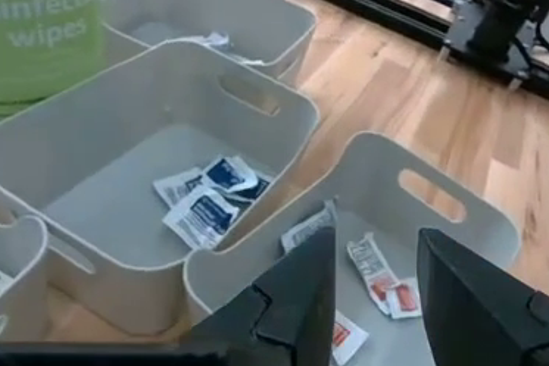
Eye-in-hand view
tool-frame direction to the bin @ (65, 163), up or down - down
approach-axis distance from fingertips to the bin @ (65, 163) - 21.5 centimeters
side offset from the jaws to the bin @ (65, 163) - 19.9 centimeters to the left
